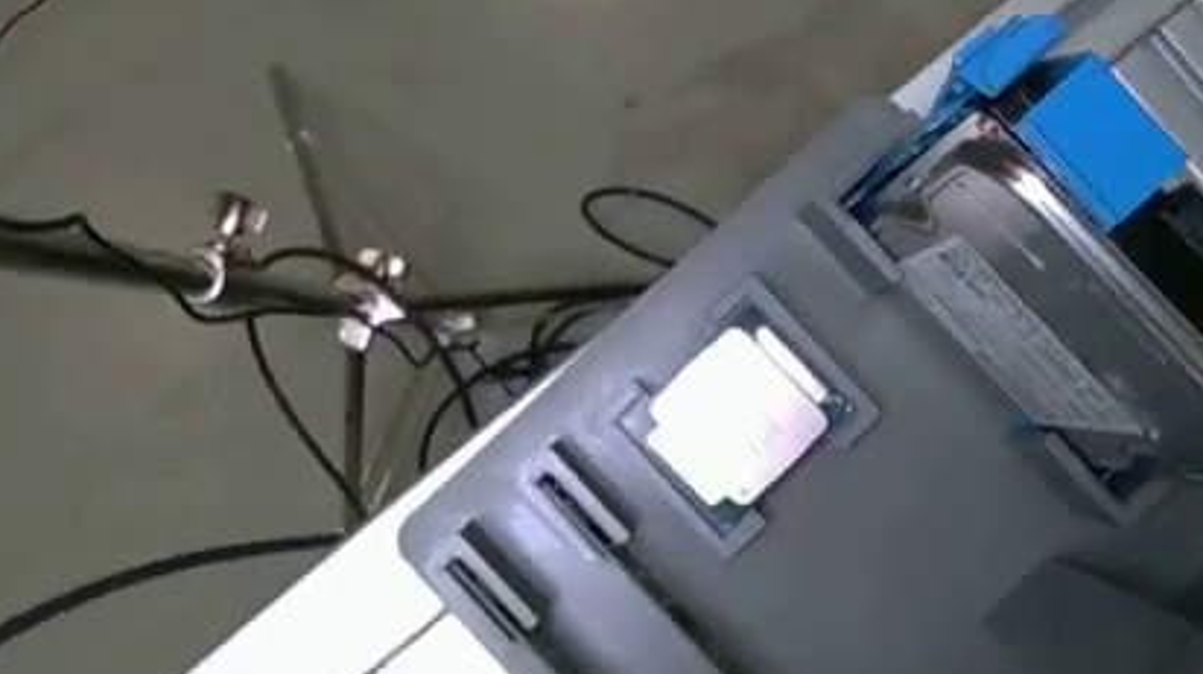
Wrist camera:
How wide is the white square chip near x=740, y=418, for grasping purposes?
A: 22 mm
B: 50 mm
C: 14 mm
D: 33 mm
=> B
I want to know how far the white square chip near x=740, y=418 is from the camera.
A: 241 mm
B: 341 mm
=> B
